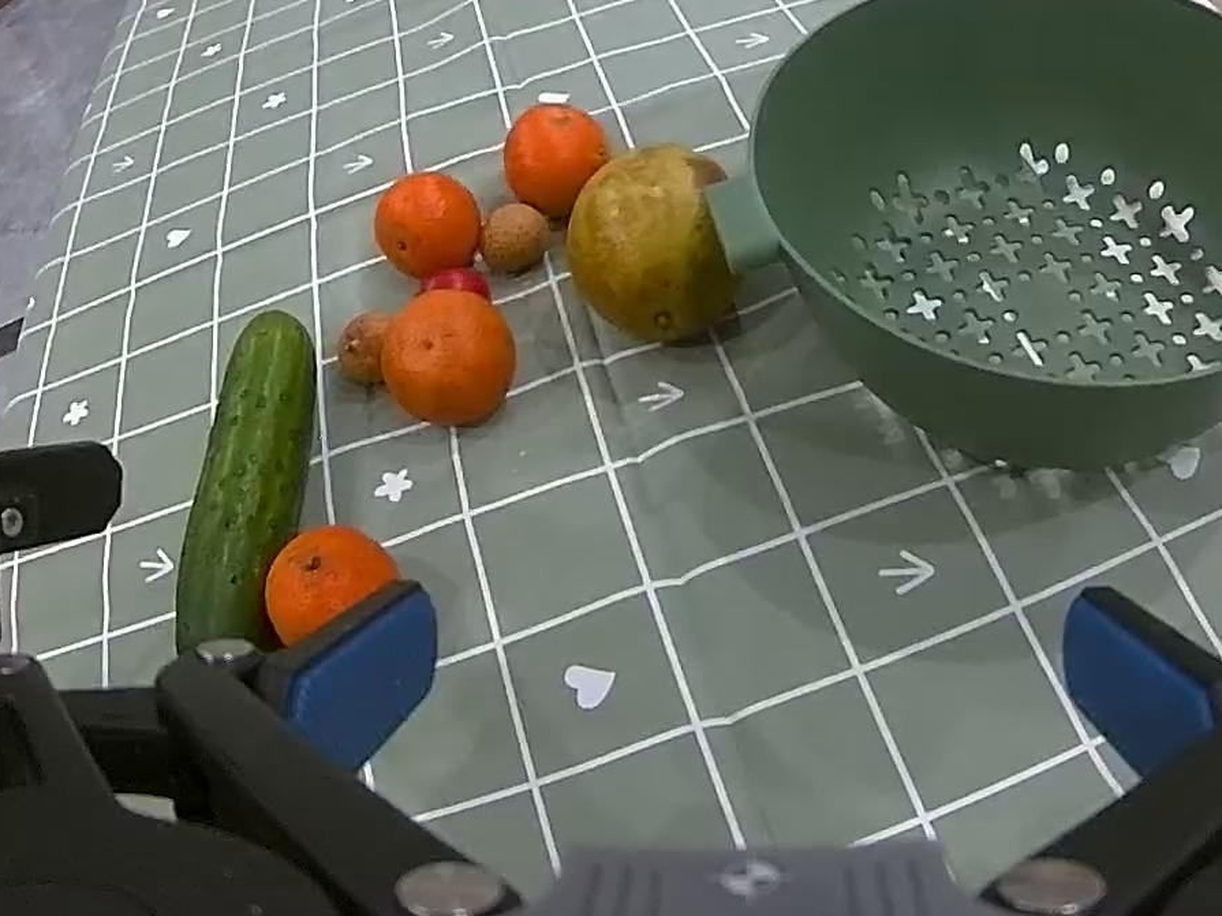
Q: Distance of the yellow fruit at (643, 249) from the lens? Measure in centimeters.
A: It's 33 centimeters away.
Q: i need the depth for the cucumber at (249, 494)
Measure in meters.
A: Approximately 0.30 meters.
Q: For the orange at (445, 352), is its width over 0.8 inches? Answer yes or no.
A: Yes
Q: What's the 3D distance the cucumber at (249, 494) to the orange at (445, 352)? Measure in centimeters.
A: 8 centimeters
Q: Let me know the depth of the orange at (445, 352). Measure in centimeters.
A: 32 centimeters.
